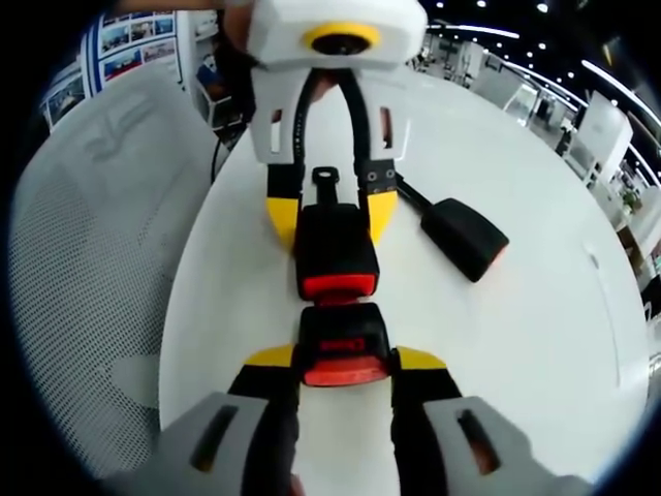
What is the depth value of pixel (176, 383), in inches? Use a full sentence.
Pixel (176, 383) is at a depth of 3.9 in.
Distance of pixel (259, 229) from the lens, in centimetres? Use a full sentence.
The estimated depth of pixel (259, 229) from the camera is 17.7 cm.
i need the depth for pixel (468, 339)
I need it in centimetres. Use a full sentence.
The distance from the camera to pixel (468, 339) is 12.8 cm.
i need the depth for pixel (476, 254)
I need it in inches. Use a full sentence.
The estimated depth of pixel (476, 254) from the camera is 5.6 in.
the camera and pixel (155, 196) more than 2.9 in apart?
Yes.
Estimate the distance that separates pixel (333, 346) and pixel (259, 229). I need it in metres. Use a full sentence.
Pixel (259, 229) lies at a distance from pixel (333, 346) of about 0.117 m.
